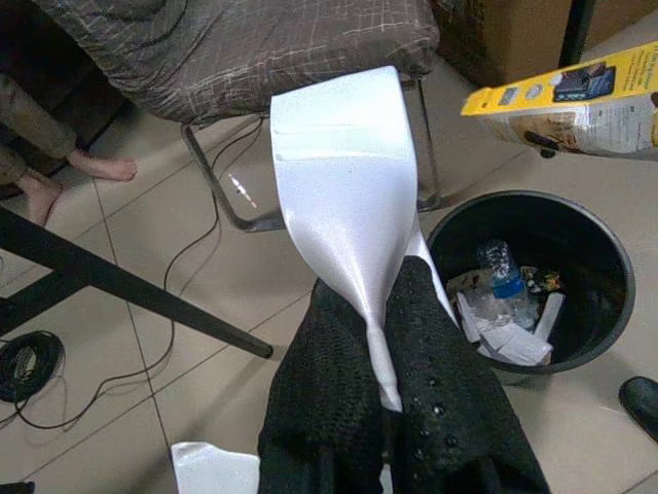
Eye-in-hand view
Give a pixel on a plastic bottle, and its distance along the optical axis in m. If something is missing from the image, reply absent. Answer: 495,282, 0.637 meters
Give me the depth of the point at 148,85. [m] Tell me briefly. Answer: From the lens, the point at 148,85 is about 0.594 meters away.
